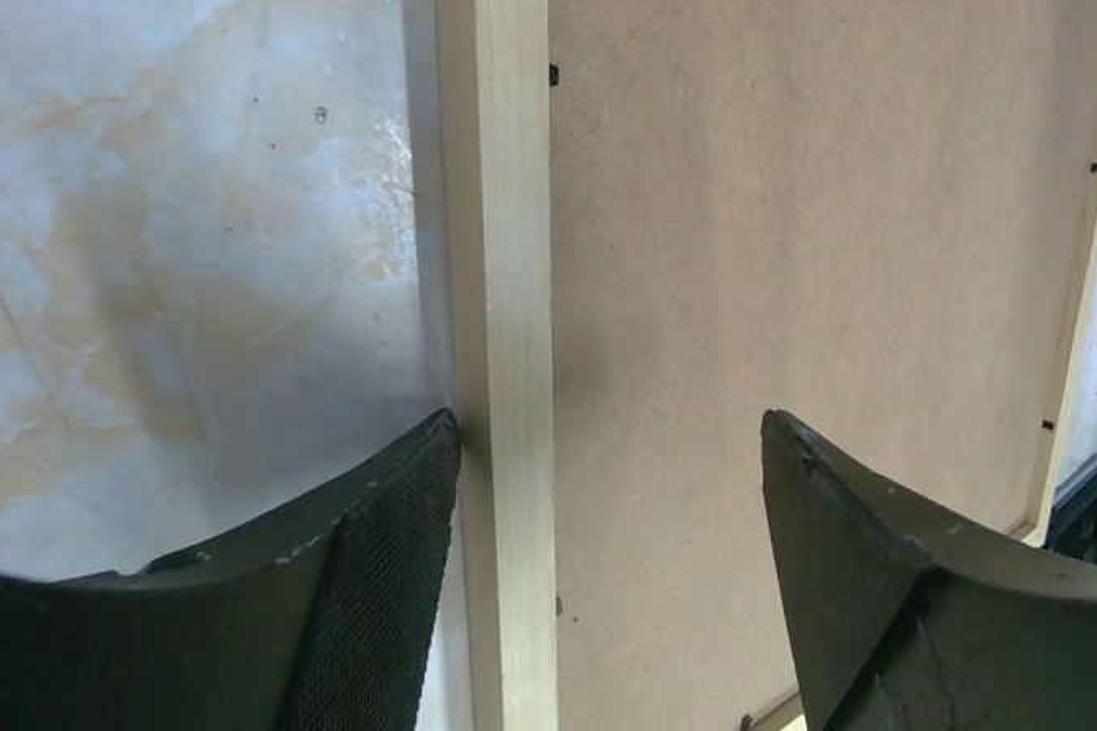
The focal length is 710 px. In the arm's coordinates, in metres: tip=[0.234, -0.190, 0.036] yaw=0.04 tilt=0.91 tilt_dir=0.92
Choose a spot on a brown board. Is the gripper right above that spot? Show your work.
Brown board: pixel (828, 100)
Going straight down, the gripper lands at: (562, 408)
Gap right in the picture ≈ 0.089 m
Gap up in the picture ≈ 0.073 m
Picture right, in the arm's axes = (cos(yaw), sin(yaw)) = (cos(0.04), sin(0.04)) = (0.999, 0.040)
Picture up, in the arm's axes = (-sin(yaw), cos(yaw)) = (-0.040, 0.999)
Move = gap right · picture right + gap up · picture up = 0.089 · (0.999, 0.040) + 0.073 · (-0.040, 0.999) = (0.086, 0.076) m
Goal = tip + move = (0.234, -0.190) + (0.086, 0.076) = (0.320, -0.114) m
Length of the move = √(0.086² + 0.076²) = 0.115 m
Lined up (within 0.02 m)? 0.115 ≥ 0.02, so no
